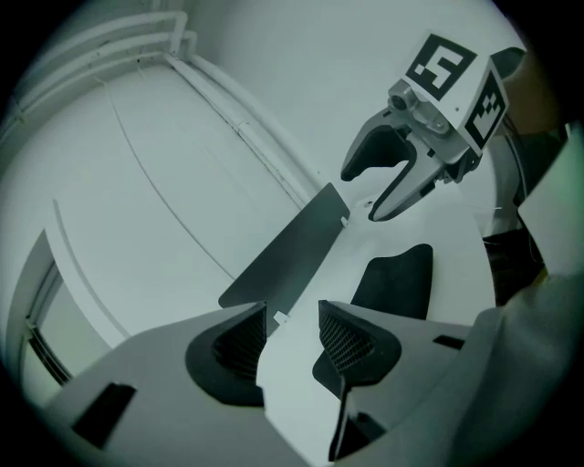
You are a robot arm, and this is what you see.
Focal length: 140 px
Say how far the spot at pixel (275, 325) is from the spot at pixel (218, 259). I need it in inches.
Approx. 13.3 inches.
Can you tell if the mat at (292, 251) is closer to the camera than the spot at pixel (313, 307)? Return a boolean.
False
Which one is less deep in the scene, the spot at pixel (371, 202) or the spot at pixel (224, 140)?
The spot at pixel (224, 140).
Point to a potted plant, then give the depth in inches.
I don't see a potted plant.
